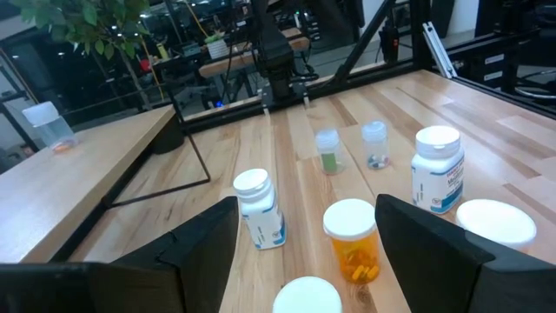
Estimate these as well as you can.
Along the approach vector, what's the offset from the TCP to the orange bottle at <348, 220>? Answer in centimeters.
10.4 cm
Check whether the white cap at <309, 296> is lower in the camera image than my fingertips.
Yes
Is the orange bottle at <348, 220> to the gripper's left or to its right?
Right
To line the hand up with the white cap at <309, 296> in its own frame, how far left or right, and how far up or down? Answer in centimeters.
0.8 cm right and 9.0 cm down
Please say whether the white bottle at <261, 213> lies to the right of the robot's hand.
No
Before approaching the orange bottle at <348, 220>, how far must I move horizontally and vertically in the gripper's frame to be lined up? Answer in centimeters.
4.5 cm right and 7.0 cm down
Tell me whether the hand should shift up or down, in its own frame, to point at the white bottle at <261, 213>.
Down
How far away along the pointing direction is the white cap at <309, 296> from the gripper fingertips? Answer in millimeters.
44 mm
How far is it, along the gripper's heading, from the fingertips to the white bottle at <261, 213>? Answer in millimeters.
161 mm
